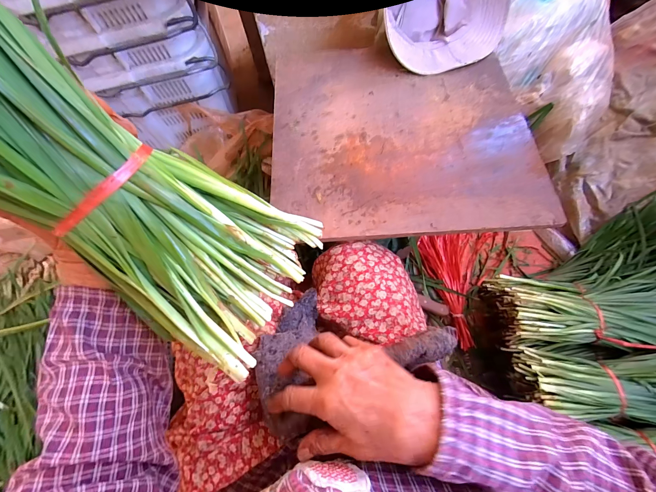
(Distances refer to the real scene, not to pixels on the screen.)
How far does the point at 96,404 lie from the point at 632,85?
1.358 m

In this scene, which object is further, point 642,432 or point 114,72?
point 114,72

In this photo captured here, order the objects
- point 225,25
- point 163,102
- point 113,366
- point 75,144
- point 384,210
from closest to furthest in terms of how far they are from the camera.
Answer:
point 75,144 → point 113,366 → point 384,210 → point 163,102 → point 225,25

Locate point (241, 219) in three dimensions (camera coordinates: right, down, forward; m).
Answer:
(-0.069, -0.021, 0.232)

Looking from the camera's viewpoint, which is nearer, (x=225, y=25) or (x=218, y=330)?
(x=218, y=330)

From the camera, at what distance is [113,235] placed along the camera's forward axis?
0.582ft

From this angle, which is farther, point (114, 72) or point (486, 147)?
point (114, 72)

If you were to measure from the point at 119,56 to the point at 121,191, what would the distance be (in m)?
0.704

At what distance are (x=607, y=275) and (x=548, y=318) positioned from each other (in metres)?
0.229

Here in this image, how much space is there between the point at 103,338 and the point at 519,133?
646mm

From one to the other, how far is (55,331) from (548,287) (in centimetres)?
79.6

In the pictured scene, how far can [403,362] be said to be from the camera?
0.282 meters

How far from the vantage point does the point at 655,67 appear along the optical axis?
814 mm

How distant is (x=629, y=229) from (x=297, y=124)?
0.916 meters

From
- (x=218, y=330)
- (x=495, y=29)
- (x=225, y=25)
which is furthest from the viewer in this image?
(x=225, y=25)

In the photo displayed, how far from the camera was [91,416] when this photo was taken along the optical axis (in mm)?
217

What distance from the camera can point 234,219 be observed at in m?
0.229

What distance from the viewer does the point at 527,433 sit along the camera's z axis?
207 millimetres

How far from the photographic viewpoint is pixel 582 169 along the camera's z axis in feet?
2.737

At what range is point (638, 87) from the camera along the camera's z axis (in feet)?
2.722

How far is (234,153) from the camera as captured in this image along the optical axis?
81.9cm

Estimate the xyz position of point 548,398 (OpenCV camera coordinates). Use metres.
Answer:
(0.364, 0.252, 0.480)

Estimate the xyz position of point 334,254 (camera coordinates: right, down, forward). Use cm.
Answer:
(1.0, 1.3, 44.1)
